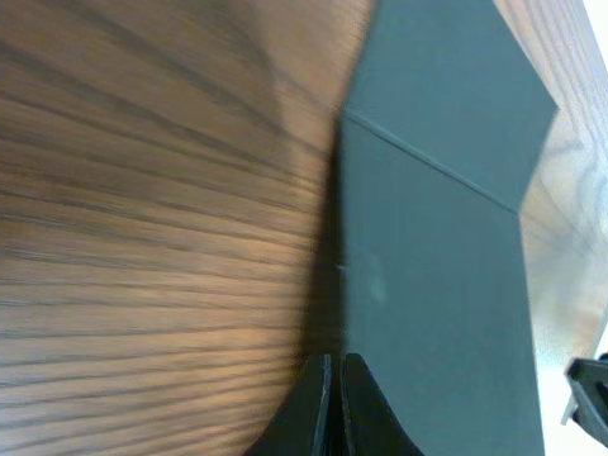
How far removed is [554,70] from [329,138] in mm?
208

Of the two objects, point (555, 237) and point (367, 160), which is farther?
point (555, 237)

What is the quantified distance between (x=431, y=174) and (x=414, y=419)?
0.109 m

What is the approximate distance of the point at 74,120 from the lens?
9.2 centimetres

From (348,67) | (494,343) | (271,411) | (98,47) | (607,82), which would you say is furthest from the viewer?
(607,82)

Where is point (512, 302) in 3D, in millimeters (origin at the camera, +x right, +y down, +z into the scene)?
(130, 46, 248)

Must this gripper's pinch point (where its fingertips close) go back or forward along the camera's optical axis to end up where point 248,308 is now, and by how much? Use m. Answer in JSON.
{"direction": "forward", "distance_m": 0.046}

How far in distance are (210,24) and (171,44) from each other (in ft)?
0.040

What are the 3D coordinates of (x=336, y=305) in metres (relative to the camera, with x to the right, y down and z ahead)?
(0.014, 0.033, 0.172)

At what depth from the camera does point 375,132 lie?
0.156 meters

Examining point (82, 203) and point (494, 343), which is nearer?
point (82, 203)

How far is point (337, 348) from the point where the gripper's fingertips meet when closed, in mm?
88

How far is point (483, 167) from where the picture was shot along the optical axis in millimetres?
224

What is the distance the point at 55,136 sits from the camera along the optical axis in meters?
0.090

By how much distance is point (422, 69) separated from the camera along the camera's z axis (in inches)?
6.50

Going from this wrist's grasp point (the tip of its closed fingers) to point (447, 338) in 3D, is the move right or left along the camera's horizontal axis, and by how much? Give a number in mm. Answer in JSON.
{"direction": "right", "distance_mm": 64}

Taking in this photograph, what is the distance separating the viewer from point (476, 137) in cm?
21.1

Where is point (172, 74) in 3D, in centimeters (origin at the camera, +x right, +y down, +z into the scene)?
(-3.2, -3.7, 10.2)

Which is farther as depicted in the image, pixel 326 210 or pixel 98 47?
pixel 326 210

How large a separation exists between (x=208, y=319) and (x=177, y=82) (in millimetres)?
70

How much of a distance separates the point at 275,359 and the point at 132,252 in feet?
0.241

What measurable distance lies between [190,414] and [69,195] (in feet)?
0.269

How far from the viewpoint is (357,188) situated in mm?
155

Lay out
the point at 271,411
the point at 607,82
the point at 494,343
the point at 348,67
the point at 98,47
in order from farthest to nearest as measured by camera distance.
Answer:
the point at 607,82, the point at 494,343, the point at 271,411, the point at 348,67, the point at 98,47

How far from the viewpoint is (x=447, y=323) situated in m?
0.197

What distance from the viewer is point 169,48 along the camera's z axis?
0.100 m

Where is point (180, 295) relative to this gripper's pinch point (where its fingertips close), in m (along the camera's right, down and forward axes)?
(-0.041, -0.014, 0.027)
